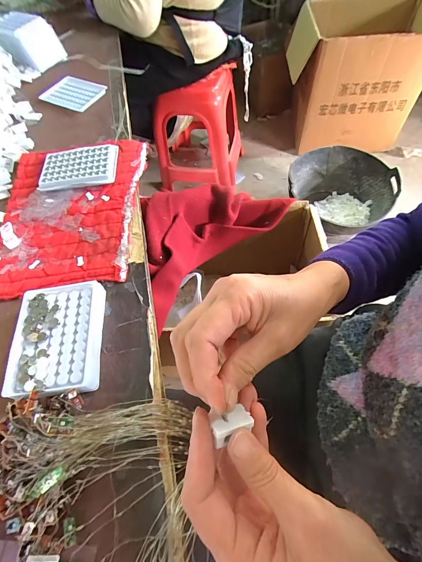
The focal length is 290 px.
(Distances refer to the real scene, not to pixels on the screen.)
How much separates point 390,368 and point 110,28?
3.752 feet

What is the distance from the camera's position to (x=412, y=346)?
242mm

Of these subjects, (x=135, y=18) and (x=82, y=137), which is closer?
(x=82, y=137)

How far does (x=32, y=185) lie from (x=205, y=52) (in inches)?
34.34

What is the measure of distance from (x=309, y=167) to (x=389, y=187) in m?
0.330

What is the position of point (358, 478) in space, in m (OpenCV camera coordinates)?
(0.156, 0.209, 0.306)

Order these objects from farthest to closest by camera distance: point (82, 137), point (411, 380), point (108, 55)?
point (108, 55), point (82, 137), point (411, 380)

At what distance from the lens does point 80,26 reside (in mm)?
896

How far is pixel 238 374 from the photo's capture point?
17.9 centimetres

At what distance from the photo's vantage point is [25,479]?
0.268 meters

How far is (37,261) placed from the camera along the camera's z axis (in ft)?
1.406

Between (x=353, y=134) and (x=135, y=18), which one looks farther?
(x=353, y=134)

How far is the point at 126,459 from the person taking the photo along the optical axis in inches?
10.80

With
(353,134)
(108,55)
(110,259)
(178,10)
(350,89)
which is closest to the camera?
(110,259)

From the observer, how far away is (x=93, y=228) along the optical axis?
45.2 cm

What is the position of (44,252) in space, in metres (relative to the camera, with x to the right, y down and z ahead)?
(-0.252, -0.043, 0.437)

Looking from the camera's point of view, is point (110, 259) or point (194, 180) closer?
point (110, 259)

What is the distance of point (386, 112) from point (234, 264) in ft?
3.499

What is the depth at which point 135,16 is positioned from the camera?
0.804 metres

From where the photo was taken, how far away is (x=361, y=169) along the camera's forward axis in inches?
48.51

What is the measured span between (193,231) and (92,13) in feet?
2.421

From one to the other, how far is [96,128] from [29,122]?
16.0 cm

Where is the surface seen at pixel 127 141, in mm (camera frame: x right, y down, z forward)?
(-160, -267, 552)
